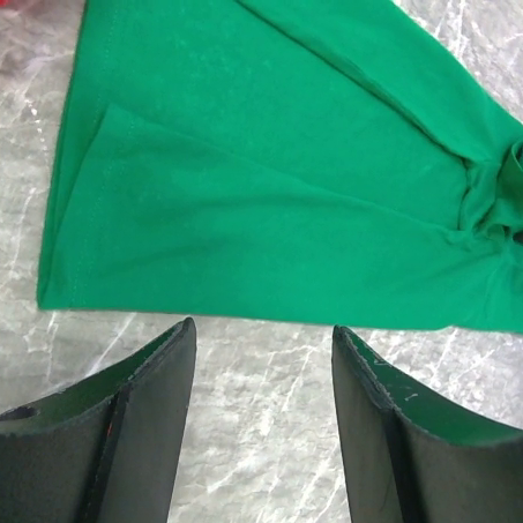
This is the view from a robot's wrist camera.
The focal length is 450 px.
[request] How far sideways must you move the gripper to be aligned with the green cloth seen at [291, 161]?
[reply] Right: 11 mm
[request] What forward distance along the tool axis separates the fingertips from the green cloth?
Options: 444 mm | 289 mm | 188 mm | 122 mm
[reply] 188 mm
